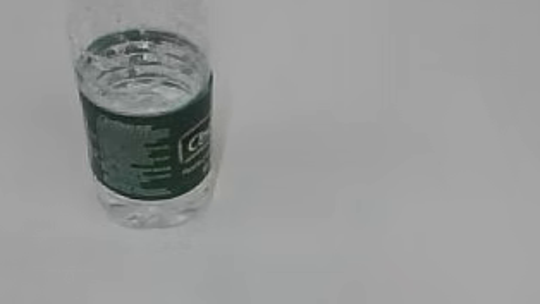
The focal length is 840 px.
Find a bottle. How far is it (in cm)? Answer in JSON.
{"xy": [138, 33], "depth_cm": 34.1}
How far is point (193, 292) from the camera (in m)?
0.401
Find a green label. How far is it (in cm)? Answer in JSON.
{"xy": [147, 157], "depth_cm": 37.7}
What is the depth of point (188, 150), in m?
0.386
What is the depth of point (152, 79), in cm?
35.4
